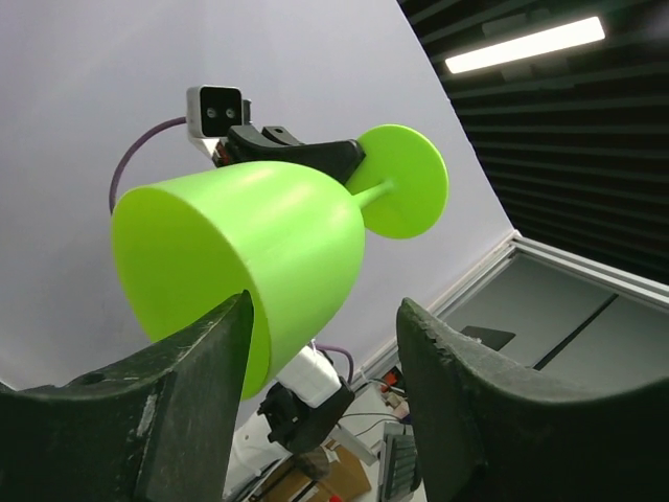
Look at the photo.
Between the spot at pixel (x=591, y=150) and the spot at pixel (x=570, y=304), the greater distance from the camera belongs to the spot at pixel (x=570, y=304).
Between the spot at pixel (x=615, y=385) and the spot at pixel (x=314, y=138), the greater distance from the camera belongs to the spot at pixel (x=615, y=385).
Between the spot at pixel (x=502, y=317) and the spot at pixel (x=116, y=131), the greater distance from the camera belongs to the spot at pixel (x=502, y=317).
